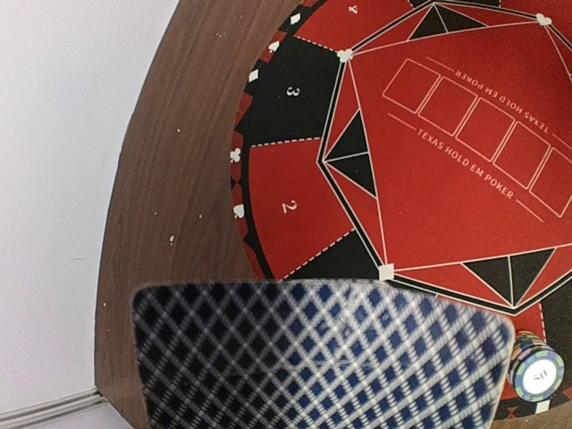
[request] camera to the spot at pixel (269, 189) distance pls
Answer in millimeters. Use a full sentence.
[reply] The camera sees the spot at pixel (269, 189) at a depth of 285 millimeters.
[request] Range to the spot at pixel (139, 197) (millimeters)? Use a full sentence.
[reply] From the lens, the spot at pixel (139, 197) is about 382 millimeters away.
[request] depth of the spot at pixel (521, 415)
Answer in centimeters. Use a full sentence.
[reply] The spot at pixel (521, 415) sits 17 centimeters from the camera.
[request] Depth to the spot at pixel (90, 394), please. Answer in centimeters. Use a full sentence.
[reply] The distance from the camera to the spot at pixel (90, 394) is 45 centimeters.
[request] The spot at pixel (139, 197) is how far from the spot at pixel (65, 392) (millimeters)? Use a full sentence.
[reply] The spot at pixel (139, 197) lies at a distance from the spot at pixel (65, 392) of about 435 millimeters.
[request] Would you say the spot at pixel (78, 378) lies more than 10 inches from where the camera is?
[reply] yep
